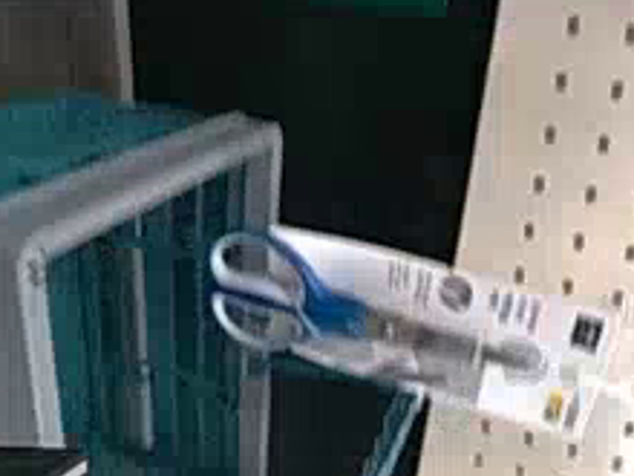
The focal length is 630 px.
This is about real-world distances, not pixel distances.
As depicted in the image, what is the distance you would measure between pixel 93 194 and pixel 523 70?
222mm

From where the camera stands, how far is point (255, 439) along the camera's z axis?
0.466 meters

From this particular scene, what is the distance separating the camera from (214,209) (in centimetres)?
40.7

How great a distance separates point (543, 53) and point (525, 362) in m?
0.161

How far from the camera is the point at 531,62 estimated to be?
12.61 inches

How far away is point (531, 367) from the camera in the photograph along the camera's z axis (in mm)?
291

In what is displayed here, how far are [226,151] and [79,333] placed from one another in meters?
0.237

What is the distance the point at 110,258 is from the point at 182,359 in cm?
9.0

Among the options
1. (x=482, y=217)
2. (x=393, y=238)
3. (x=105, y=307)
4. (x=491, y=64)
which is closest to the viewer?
(x=491, y=64)

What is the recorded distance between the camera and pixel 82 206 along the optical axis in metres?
0.241

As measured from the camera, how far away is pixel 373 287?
31.1 cm

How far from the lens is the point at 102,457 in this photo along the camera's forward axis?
51.3cm

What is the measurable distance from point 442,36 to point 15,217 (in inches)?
10.26

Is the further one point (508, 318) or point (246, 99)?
point (246, 99)

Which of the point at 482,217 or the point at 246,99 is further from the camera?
the point at 246,99

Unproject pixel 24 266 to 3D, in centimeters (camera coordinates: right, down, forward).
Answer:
(-9.4, 0.9, 21.5)

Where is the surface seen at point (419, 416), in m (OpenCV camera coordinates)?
(0.075, 0.129, 0.448)

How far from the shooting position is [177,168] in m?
0.290

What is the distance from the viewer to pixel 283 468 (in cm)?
51.9

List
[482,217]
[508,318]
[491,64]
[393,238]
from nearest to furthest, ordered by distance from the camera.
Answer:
[508,318] < [491,64] < [482,217] < [393,238]

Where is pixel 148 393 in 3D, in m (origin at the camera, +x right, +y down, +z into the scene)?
(-0.128, 0.120, 0.501)

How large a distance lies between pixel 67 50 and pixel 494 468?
0.400 m

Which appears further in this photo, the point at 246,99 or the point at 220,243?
the point at 246,99
